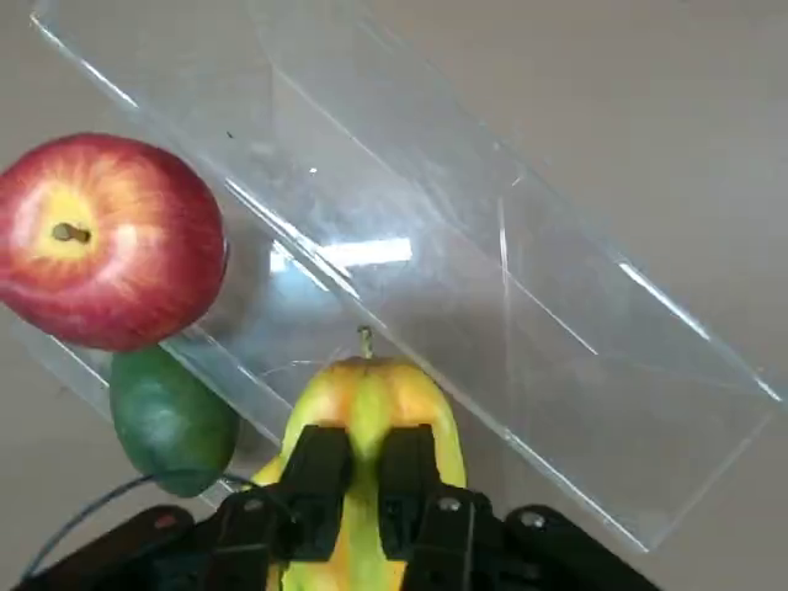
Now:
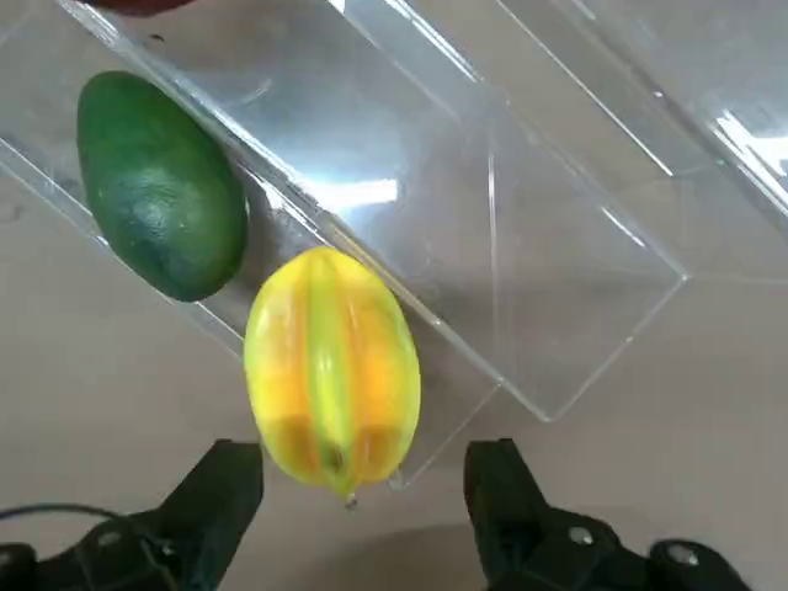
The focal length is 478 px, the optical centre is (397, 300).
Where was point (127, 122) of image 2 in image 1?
[145, 372]
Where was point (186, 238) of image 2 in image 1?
[186, 458]
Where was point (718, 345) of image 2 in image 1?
[647, 500]
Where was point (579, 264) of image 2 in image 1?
[520, 432]
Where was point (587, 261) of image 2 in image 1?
[527, 429]
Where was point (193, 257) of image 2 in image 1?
[192, 471]
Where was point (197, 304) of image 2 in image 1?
hidden
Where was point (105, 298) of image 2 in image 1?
[127, 461]
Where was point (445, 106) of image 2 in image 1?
[402, 305]
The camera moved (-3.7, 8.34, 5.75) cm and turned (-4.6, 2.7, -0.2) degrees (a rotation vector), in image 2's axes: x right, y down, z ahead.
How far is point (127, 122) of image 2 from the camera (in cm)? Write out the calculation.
Same point in image 1: (145, 372)
Lens distortion: small
Without the rotation = (145, 372) rotated by (4.6, -2.7, 0.2) degrees = (118, 334)
Shift in y = 334 - 122 = 212 px
Pixels from centre = 334 - 300 = 34 px
Depth = (focal length * move down - pixels from centre * move ahead) / shift = (478 * 8.34 - 34 * 5.75) / 212 = (3986.52 - 195.5) / 212 = 3791.02 / 212 = 17.9 cm
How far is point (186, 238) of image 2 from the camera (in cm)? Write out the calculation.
Same point in image 1: (186, 458)
Lens distortion: small
Without the rotation = (186, 458) rotated by (4.6, -2.7, 0.2) degrees = (163, 419)
Shift in y = 419 - 238 = 181 px
Pixels from centre = 419 - 300 = 119 px
Depth = (focal length * move down - pixels from centre * move ahead) / shift = (478 * 8.34 - 119 * 5.75) / 181 = (3986.52 - 684.25) / 181 = 3302.27 / 181 = 18.2 cm
